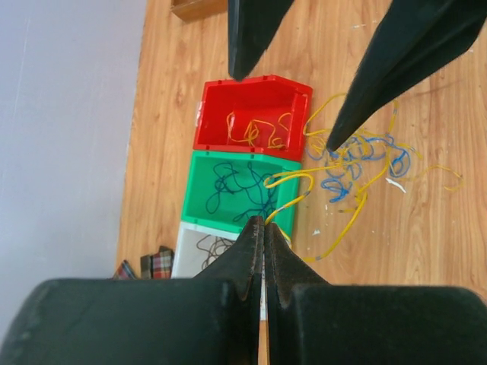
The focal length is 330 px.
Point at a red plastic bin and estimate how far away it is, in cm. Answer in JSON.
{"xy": [265, 98], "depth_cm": 55.9}
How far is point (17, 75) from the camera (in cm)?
57.7
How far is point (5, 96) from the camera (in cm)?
56.1
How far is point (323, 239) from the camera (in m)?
0.50
